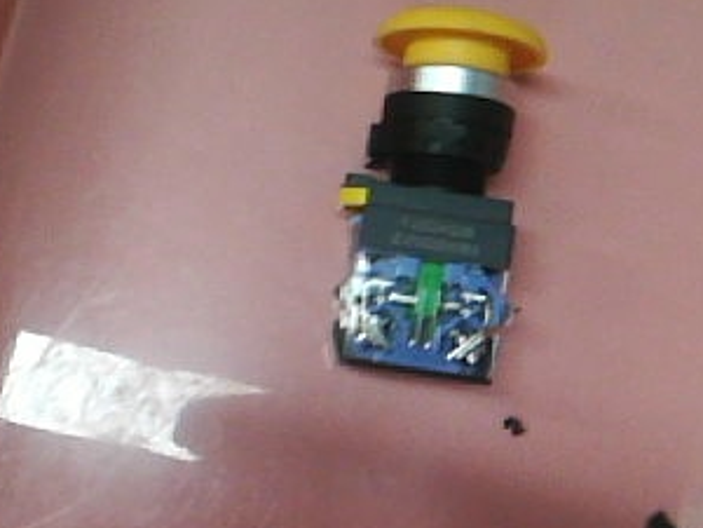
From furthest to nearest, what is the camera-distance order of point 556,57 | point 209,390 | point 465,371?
point 556,57
point 209,390
point 465,371

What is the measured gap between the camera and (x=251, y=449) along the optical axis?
0.27 meters

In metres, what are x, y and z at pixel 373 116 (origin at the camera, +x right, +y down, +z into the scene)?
(0.005, -0.036, 0.283)

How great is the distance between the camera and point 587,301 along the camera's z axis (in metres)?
0.28

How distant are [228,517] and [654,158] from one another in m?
0.13

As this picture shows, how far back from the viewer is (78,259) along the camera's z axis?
0.27 meters

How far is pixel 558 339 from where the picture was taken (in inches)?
10.94

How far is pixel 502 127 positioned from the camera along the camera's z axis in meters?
0.25

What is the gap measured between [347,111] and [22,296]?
0.09 m

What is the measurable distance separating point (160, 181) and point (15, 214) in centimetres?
3.5

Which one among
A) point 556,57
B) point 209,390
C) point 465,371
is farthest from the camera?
point 556,57

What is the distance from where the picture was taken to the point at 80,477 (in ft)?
0.86

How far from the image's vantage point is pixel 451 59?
0.827ft

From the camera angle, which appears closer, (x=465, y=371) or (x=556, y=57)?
(x=465, y=371)

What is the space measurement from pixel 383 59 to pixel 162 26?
54 millimetres

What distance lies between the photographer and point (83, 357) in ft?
0.88

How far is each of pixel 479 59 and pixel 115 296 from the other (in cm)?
9.9

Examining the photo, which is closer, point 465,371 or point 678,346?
point 465,371

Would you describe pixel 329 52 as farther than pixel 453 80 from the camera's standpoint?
Yes

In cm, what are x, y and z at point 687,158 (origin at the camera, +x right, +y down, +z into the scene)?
(8.1, -2.5, 28.7)

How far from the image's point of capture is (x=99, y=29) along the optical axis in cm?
28.1

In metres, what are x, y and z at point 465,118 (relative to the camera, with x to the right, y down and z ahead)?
(0.024, -0.031, 0.251)

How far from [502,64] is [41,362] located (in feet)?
0.41
